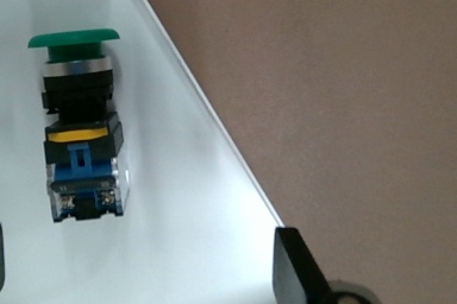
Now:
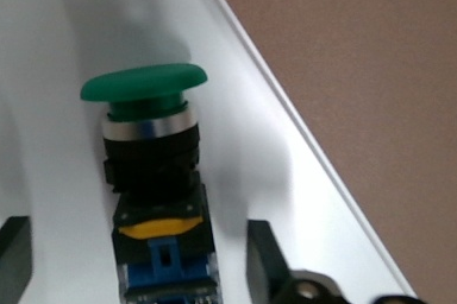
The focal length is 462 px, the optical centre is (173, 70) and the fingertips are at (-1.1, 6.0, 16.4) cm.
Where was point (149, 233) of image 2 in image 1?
[68, 139]
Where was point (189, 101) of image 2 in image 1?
[107, 53]
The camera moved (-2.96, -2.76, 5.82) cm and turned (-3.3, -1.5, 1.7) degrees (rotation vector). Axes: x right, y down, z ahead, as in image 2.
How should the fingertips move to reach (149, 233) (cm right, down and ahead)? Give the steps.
Same point in image 1: (68, 139)
Lens distortion: small
Without the rotation = (68, 139) rotated by (3.3, 1.5, -1.7) degrees = (83, 115)
Parallax in y = 115 - 233 = -118 px
Pixels from centre = 115 - 70 = 45 px
Depth = (focal length * move down - pixels from centre * move ahead) / parallax = (462 * (-2.76) - 45 * 5.82) / (-118) = (-1275.12 - 261.9) / (-118) = -1537.02 / (-118) = 13.0 cm
Right of the camera = (x - centre x) * depth / focal length = (149 - 173) * 13.0 / 462 = -0.7 cm
Down from the camera = (y - centre y) * depth / focal length = (233 - 70) * 13.0 / 462 = 4.6 cm
Offset = (right, down, depth) - fingertips = (-0.7, 4.6, 13.0) - (-1.1, 6.0, 16.4) = (0.4, -1.4, -3.4) cm
Between the fingers? maybe
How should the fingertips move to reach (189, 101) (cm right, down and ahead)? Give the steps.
Same point in image 1: (107, 53)
Lens distortion: small
Without the rotation = (107, 53) rotated by (3.3, 1.5, -1.7) degrees = (118, 28)
Parallax in y = 28 - 101 = -73 px
Pixels from centre = 28 - 70 = -42 px
Depth = (focal length * move down - pixels from centre * move ahead) / parallax = (462 * (-2.76) - (-42) * 5.82) / (-73) = (-1275.12 - (-244.44)) / (-73) = -1030.68 / (-73) = 14.1 cm
Right of the camera = (x - centre x) * depth / focal length = (189 - 173) * 14.1 / 462 = 0.5 cm
Down from the camera = (y - centre y) * depth / focal length = (101 - 70) * 14.1 / 462 = 0.9 cm
Offset = (right, down, depth) - fingertips = (0.5, 0.9, 14.1) - (-1.1, 6.0, 16.4) = (1.6, -5.1, -2.3) cm
Between the fingers? no
